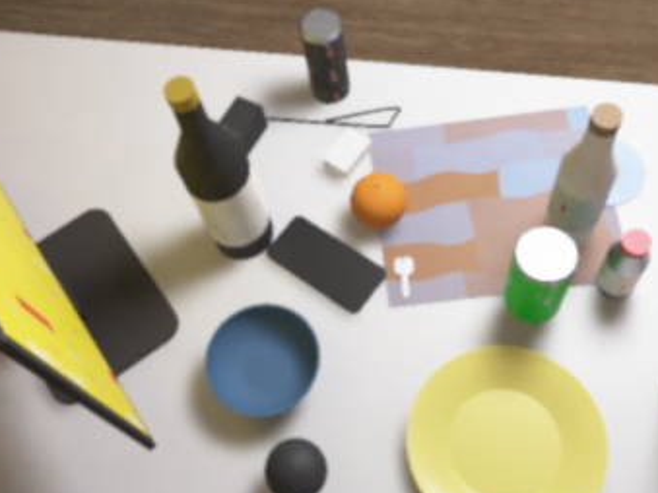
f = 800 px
What's the depth to point <131, 360>? Roughly is fine. Reply in plain English. -> Looks like 37 inches.
Nearer to camera: point <63, 340>, or point <86, 295>? Reply in plain English. -> Point <63, 340> is in front.
Please estimate how far point <86, 295> lies from point <131, 360>. Roughly is fine. Reply in plain English. -> About 4 inches apart.
